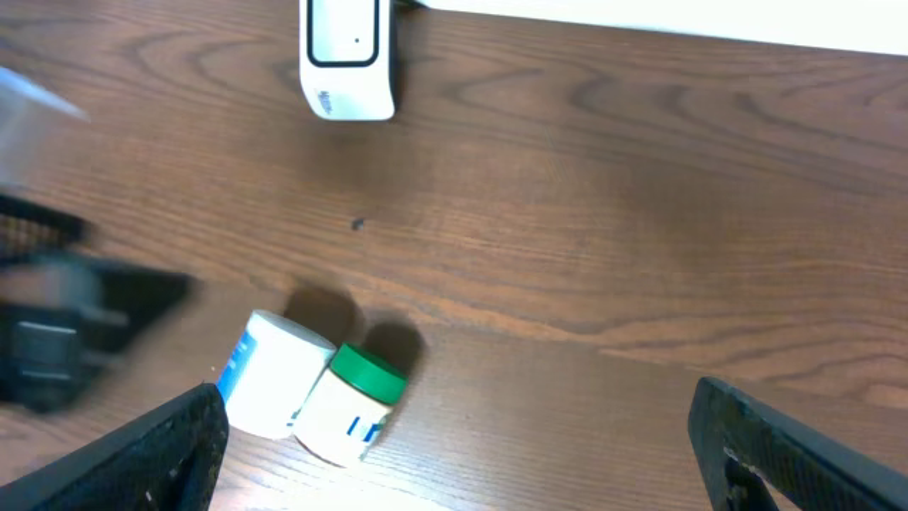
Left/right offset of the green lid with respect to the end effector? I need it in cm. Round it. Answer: left: 8 centimetres
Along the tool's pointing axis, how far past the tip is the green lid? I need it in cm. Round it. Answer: 23 centimetres
